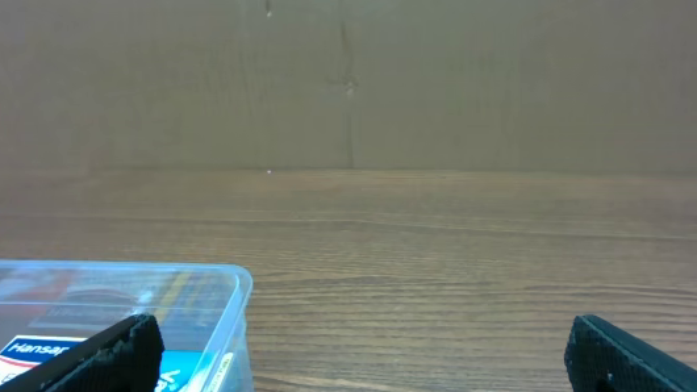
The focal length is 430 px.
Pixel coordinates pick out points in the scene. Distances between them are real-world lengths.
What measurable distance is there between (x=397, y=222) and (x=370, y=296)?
132mm

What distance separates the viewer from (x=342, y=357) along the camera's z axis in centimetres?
33.2

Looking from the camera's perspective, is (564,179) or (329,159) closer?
(564,179)

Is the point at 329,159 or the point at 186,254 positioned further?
the point at 329,159

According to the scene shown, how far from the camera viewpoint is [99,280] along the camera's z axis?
29.5 cm

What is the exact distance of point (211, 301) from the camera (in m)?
0.29

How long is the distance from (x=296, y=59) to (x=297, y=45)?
0.02 meters

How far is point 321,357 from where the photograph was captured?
1.094 feet

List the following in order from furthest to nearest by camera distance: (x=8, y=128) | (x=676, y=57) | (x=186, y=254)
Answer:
(x=8, y=128), (x=676, y=57), (x=186, y=254)

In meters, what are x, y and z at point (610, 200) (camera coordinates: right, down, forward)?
(0.326, 0.006, 0.519)

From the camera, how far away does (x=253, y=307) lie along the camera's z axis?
1.280ft

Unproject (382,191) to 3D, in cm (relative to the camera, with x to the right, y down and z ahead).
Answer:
(4.6, -0.7, 58.2)

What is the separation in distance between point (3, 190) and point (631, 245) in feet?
2.81

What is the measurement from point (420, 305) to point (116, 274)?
24.0 centimetres

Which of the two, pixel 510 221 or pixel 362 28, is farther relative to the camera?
pixel 362 28

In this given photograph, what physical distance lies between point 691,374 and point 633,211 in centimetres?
51.4

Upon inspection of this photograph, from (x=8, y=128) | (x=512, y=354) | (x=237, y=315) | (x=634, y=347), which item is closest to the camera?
(x=634, y=347)

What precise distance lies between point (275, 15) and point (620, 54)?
447mm

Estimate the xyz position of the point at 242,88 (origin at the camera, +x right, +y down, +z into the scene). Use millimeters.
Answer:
(-153, -156, 619)

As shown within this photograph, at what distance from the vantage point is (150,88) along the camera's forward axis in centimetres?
64.1

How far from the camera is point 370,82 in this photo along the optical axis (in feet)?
1.92

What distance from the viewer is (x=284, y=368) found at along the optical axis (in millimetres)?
326

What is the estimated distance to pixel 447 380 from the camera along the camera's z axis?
0.31 meters
